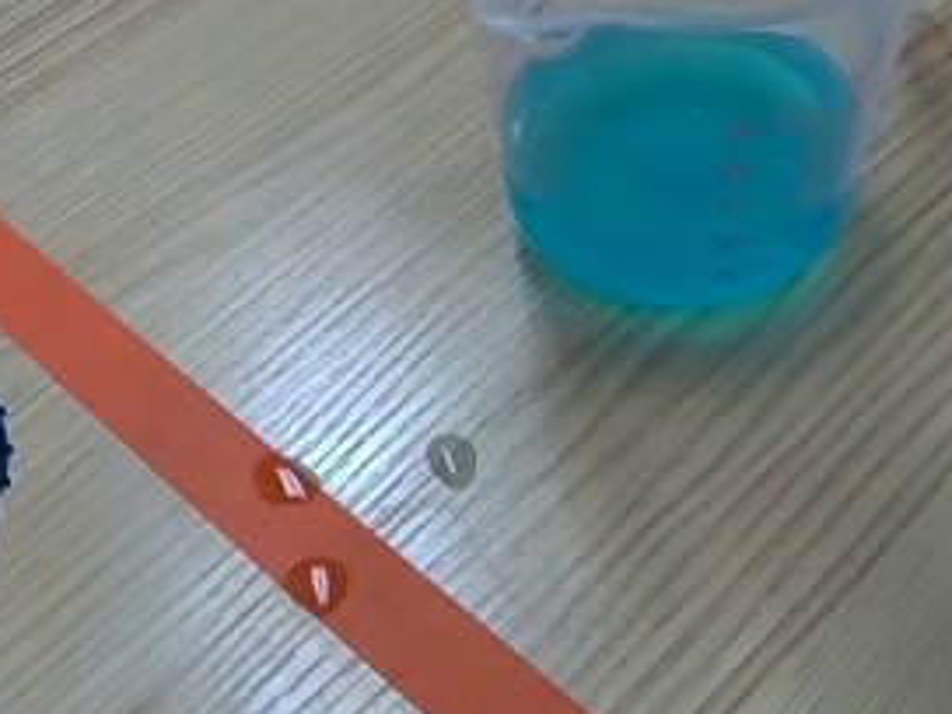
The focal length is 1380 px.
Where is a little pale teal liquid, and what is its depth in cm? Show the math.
Position in the image: (677, 155)
Opposite edges: (506, 160), (849, 175)
Size in the image = sqrt((849 - 506)**2 + (175 - 160)**2) = 343 px
Actual size ~ 6.7 cm
Depth = focal length * actual size / size in the image = 1380 * 6.7 / 343 = 27.0 cm
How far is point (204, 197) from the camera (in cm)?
33.0
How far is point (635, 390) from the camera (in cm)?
28.2
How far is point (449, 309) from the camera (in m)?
0.30
